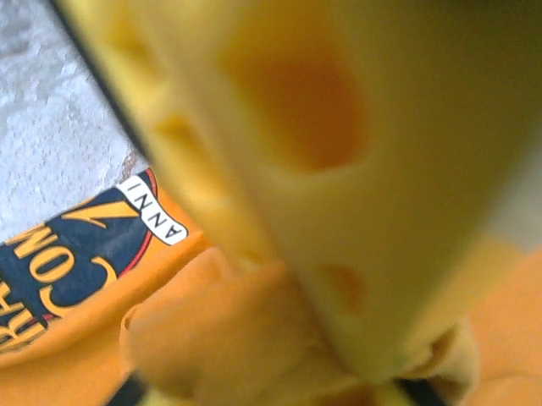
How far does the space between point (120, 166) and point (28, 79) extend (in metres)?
0.14

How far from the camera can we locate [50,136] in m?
0.27

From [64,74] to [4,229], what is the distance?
19.2 centimetres

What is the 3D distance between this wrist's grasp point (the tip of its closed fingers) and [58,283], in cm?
15.4

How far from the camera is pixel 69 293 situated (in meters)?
0.19

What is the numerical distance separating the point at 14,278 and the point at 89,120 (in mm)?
163

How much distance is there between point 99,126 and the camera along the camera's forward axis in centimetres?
28.9

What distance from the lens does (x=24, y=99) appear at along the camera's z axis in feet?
0.94

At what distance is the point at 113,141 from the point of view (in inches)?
11.07

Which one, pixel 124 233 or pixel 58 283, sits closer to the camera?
pixel 58 283

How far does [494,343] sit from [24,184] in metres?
0.36

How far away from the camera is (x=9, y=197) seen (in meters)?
0.22

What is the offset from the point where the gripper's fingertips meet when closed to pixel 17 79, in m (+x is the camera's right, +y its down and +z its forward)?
(-0.235, -0.150, 0.207)

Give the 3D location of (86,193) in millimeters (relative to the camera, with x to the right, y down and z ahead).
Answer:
(-135, -7, 239)

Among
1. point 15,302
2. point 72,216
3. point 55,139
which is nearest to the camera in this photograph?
point 15,302

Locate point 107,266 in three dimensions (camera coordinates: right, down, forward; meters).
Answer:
(-0.103, 0.040, 0.204)

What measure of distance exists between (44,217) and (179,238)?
88 mm

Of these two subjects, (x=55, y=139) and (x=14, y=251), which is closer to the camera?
(x=14, y=251)

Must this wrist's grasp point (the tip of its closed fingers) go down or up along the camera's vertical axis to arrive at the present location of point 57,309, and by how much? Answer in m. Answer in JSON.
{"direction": "down", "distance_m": 0.023}

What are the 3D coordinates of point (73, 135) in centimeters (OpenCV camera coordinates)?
(-16.5, -5.6, 27.3)

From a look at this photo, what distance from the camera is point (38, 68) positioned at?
319mm

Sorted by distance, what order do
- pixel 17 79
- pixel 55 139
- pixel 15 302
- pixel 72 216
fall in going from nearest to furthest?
1. pixel 15 302
2. pixel 72 216
3. pixel 55 139
4. pixel 17 79

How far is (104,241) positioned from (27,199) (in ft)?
0.22

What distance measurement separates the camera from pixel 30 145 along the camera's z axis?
0.25m

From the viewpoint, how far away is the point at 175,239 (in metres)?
0.23

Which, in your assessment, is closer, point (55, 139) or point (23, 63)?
point (55, 139)
